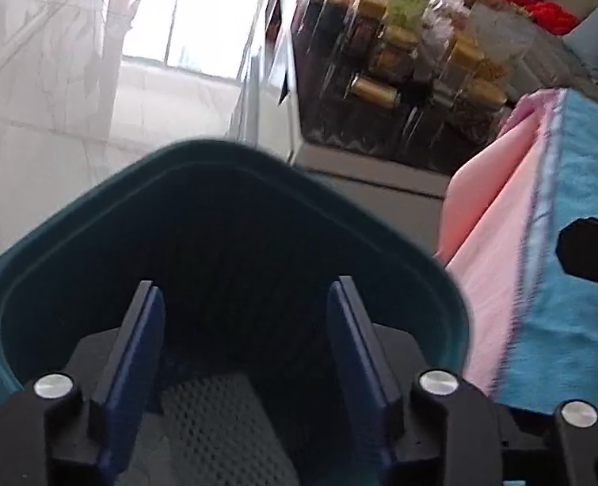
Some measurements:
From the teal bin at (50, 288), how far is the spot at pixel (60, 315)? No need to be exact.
approx. 22 mm

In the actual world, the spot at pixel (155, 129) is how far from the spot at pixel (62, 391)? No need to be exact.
approx. 1309 mm

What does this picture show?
A two-fingered gripper is held over a dark teal bin, with a pink and blue cloth beside it and jars in the background.

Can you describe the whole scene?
A gripper with two dark fingers points down into a deep, dark teal bin that has a textured grey item inside. To the right is a cloth that is pink on one side and blue on the other. Behind the bin are a pale, shiny floor, a bright glassy area and a group of jars with yellowish lids.

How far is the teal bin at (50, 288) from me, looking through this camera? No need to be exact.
approx. 199 mm

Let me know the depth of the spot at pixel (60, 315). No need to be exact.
approx. 214 mm

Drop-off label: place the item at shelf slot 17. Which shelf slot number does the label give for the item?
The label gives shelf slot 17.

